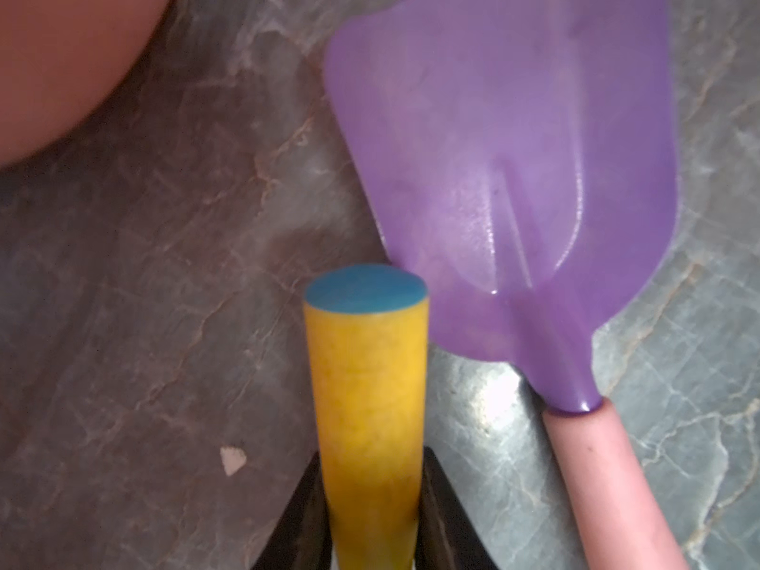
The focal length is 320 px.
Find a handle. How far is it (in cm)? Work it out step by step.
Location: (625, 533)
Endpoints: (573, 510), (644, 477)
Apparent size = √((644 - 573)² + (510 - 477)²) = 78 px
Physical size ≈ 1.9 cm
Depth = focal length · physical size / apparent size = 320 · 1.9 / 78 = 7.8 cm
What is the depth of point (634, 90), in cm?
7.2
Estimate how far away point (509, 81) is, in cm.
7.4
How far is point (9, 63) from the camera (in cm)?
6.3
